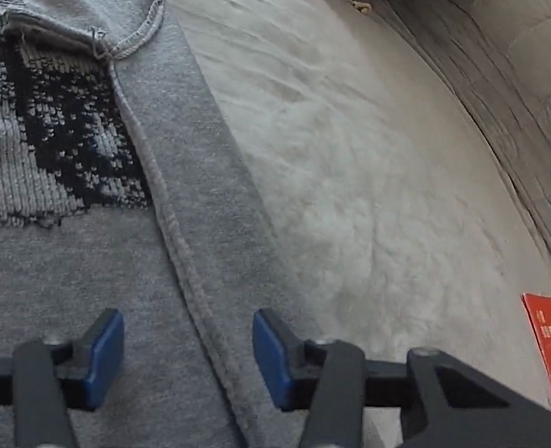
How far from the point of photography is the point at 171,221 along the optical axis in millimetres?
205

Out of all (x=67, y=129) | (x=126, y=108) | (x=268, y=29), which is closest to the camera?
(x=67, y=129)

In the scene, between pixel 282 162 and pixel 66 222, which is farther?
pixel 282 162

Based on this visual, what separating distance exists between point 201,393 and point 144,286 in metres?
0.047

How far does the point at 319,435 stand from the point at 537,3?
100.3cm

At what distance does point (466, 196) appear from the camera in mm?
570

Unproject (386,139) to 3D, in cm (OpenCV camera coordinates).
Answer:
(12.0, -8.8, 49.3)

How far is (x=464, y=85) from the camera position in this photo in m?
0.862

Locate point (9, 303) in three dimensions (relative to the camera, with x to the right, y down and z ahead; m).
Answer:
(-0.086, 0.027, 0.137)

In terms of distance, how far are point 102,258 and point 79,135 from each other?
0.064 m

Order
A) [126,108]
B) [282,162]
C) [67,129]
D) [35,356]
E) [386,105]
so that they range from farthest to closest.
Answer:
[386,105] → [282,162] → [126,108] → [67,129] → [35,356]

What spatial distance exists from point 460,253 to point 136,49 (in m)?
0.349

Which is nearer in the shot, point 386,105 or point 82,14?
point 82,14

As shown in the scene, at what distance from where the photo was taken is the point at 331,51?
1.815 feet

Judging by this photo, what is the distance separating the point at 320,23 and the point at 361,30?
0.159 meters

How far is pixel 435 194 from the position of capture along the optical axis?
1.635 ft

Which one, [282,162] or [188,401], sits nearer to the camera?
[188,401]

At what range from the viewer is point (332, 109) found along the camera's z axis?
44.8cm

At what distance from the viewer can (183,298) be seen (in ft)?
0.623

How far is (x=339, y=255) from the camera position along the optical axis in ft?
0.950

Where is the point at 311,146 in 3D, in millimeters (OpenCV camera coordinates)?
(28, -58, 357)

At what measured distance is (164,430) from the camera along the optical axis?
150 millimetres

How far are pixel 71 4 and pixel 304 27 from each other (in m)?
0.356
